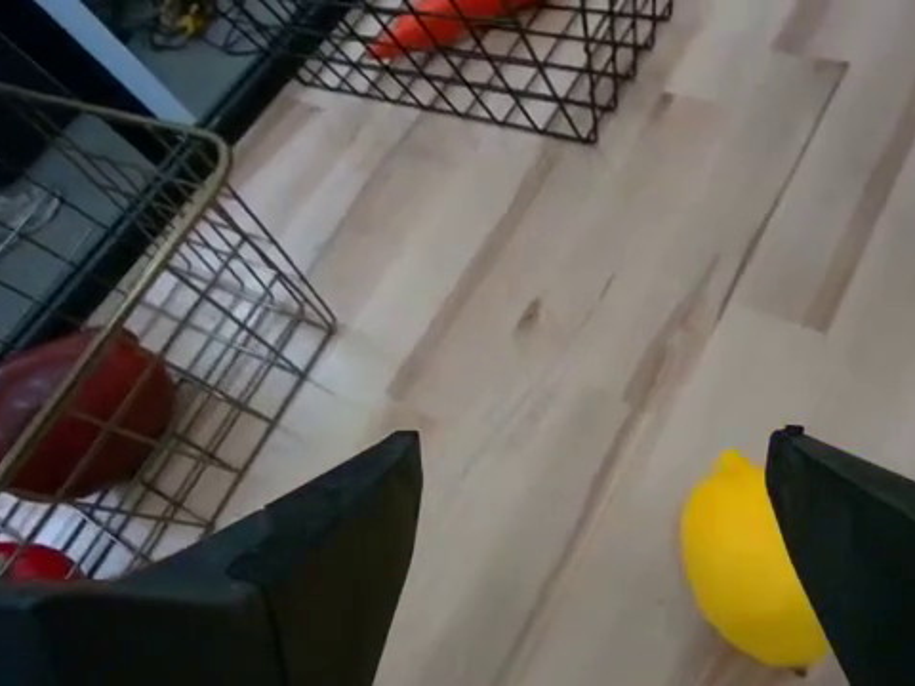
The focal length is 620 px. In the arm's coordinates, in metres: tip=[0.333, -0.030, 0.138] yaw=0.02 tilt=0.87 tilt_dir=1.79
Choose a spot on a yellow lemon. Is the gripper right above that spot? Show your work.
Yellow lemon: at (740, 574)
Spot straight below the gripper: (655, 578)
Gap right in the image ≈ 0.029 m
Gap up in the image ≈ -0.006 m
Image right, in the arm's axes = (cos(yaw), sin(yaw)) = (cos(0.02), sin(0.02)) = (1.000, 0.020)
Image up, in the arm's axes = (-sin(yaw), cos(yaw)) = (-0.020, 1.000)
Move = gap right × image right + gap up × image up = 0.029 × (1.000, 0.020) + (-0.006) × (-0.020, 1.000) = (0.029, -0.005) m
Target = tip + move = (0.333, -0.030) + (0.029, -0.005) = (0.362, -0.035) m
Distance to move = √(0.029² + (-0.005)²) = 0.029 m
Lined up (within 0.02 m)? 0.029 ≥ 0.02, so no
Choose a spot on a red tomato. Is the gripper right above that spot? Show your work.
Red tomato: at (42, 563)
Spot straight below the gripper: (655, 578)
Gap right in the image ≈ -0.260 m
Gap up in the image ≈ 0.009 m
Image right, in the arm's axes = (cos(yaw), sin(yaw)) = (cos(0.02), sin(0.02)) = (1.000, 0.020)
Image up, in the arm's axes = (-sin(yaw), cos(yaw)) = (-0.020, 1.000)
Move = gap right × image right + gap up × image up = -0.260 × (1.000, 0.020) + 0.009 × (-0.020, 1.000) = (-0.260, 0.004) m
Target = tip + move = (0.333, -0.030) + (-0.260, 0.004) = (0.073, -0.026) m
Distance to move = √((-0.260)² + 0.004²) = 0.260 m
Lined up (within 0.02 m)? 0.260 ≥ 0.02, so no
